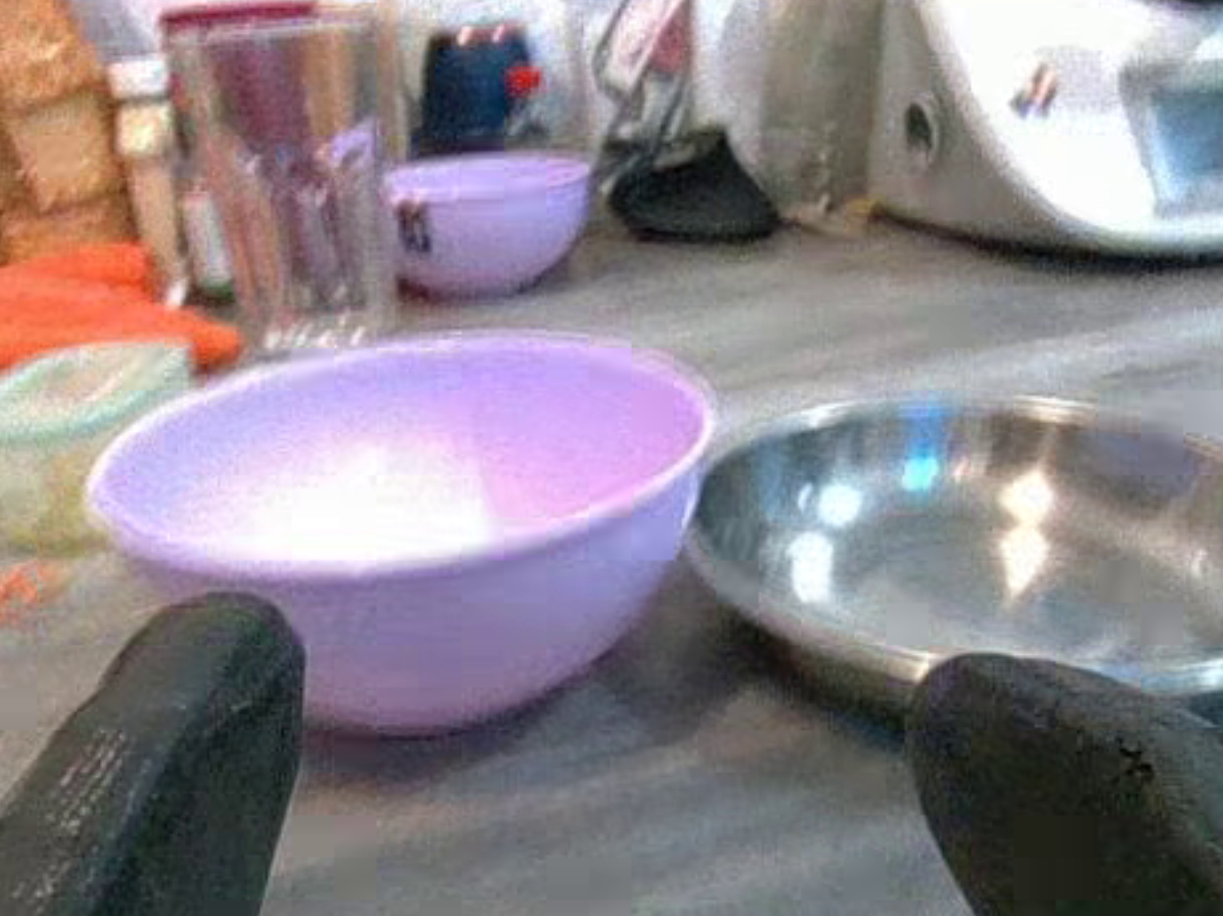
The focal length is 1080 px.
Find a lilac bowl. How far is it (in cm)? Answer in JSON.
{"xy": [454, 508], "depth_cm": 30.8}
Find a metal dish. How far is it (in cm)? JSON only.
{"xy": [898, 537], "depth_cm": 30.2}
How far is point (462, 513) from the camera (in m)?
0.308
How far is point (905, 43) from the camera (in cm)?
62.6
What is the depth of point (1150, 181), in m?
0.536
